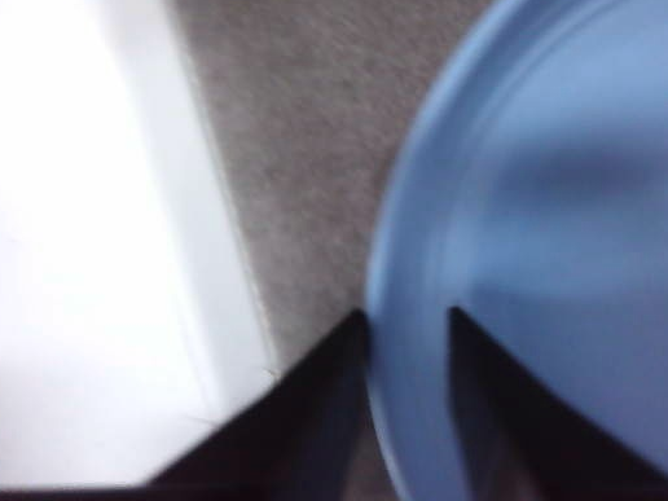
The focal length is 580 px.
* **the blue plate at column 603, row 203 left or right of hand:** right
* **the blue plate at column 603, row 203 forward distance from tips along the tool axis:** 0.019 metres
* **the blue plate at column 603, row 203 offset above or below gripper aim (wrist camera):** 0.020 metres up
